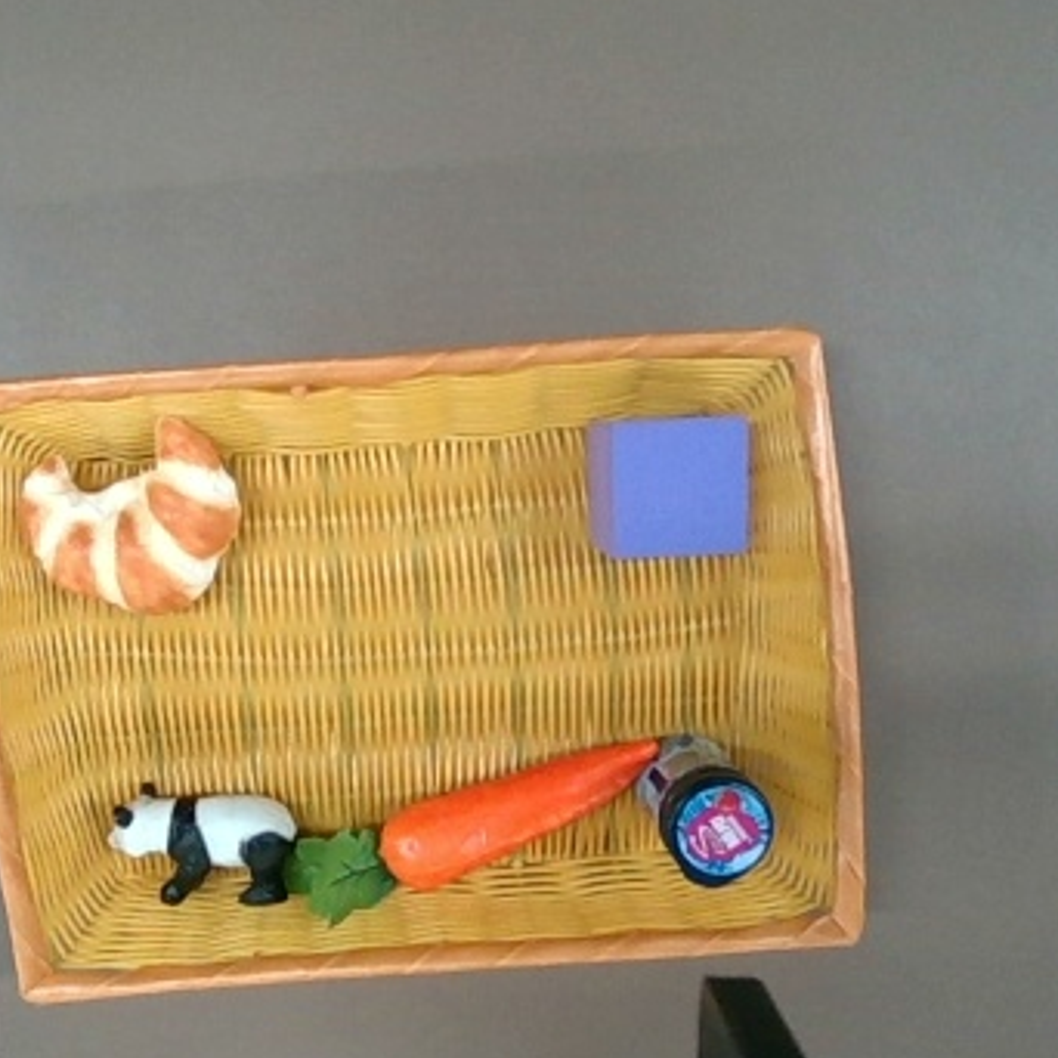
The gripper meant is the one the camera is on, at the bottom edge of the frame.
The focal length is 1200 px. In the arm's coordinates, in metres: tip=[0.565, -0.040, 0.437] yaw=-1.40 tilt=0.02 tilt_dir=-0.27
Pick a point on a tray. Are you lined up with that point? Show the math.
Tray: at (378, 366)
Going straight down, the gripper lands at: (394, 660)
Error right in the picture ≈ -0.004 m
Error up in the picture ≈ 0.138 m
Picture right, in the arm's axes = (cos(yaw), sin(yaw)) = (cos(-1.40), sin(-1.40)) = (0.170, -0.985)
Picture up, in the arm's axes = (-sin(yaw), cos(yaw)) = (0.985, 0.170)
Move = error right × picture right + error up × picture up = -0.004 × (0.170, -0.985) + 0.138 × (0.985, 0.170) = (0.135, 0.027) m
Goal = tip + move = (0.565, -0.040) + (0.135, 0.027) = (0.700, -0.013) m
Distance to move = √(0.135² + 0.027²) = 0.138 m
Lined up (within 0.02 m)? 0.138 ≥ 0.02, so no
